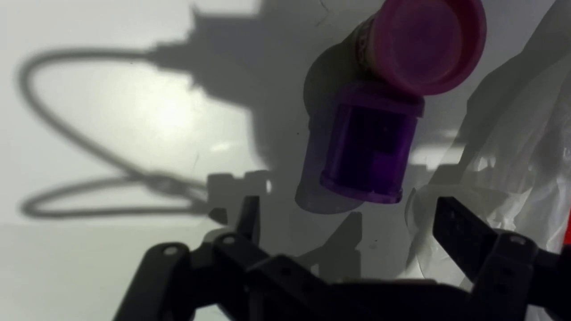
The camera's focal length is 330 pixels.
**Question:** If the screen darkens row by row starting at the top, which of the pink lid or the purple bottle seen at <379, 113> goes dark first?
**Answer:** the pink lid

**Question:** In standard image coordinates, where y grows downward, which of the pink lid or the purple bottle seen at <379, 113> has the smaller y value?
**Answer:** the pink lid

